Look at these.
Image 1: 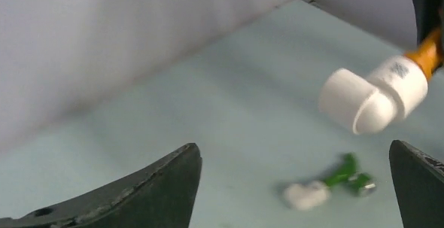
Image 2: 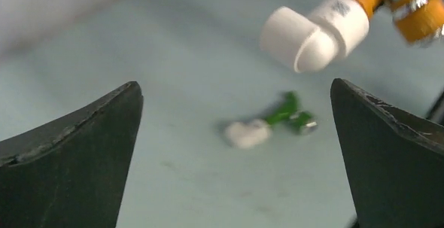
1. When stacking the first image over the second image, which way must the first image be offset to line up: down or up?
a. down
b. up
b
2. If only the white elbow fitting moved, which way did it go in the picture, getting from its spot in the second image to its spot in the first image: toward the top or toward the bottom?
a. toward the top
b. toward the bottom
b
